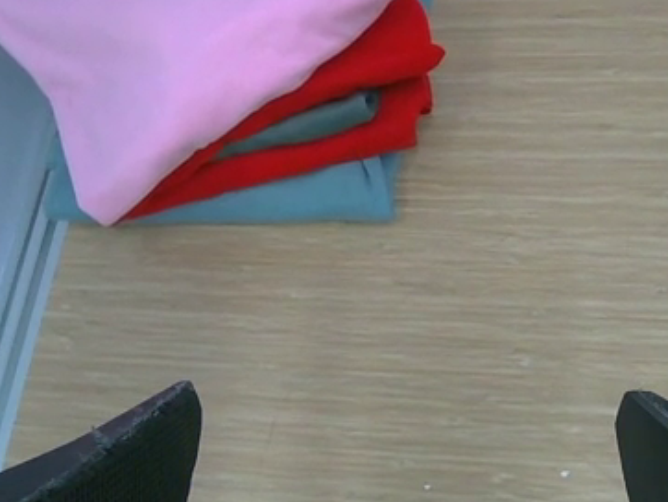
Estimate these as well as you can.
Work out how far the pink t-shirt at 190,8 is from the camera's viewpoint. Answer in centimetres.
43.7
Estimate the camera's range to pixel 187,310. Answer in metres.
0.505
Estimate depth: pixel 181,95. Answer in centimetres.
42.4
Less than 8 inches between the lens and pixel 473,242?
No.
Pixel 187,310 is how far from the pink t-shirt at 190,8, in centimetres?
19.1
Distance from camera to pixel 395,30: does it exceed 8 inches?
Yes.
